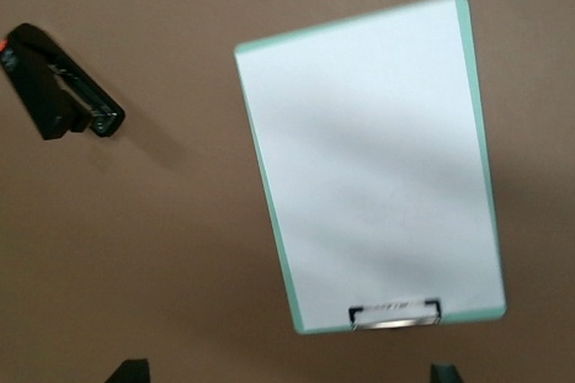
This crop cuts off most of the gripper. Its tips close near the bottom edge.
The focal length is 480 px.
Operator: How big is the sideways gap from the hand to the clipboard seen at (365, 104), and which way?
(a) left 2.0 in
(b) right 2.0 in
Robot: b
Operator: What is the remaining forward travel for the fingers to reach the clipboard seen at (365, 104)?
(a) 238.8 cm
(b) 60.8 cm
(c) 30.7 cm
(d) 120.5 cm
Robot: c
